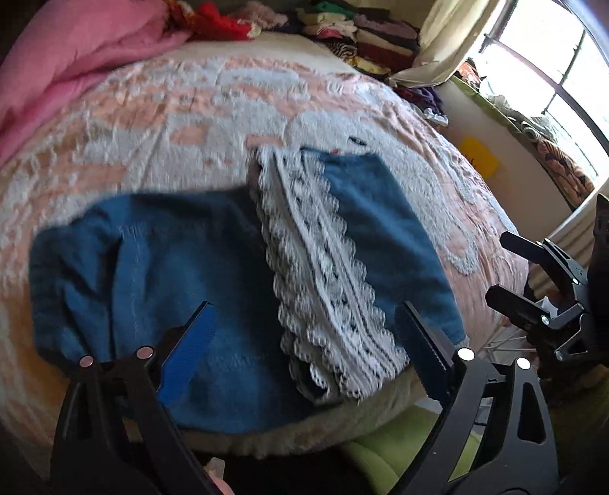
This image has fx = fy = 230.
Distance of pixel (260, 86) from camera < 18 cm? no
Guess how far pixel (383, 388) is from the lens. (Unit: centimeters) 16.4 cm
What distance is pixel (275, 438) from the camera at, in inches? 5.1 in
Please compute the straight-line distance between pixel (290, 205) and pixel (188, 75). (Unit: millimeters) 408 mm
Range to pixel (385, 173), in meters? 0.245 m
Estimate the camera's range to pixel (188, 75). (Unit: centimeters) 33.3 cm
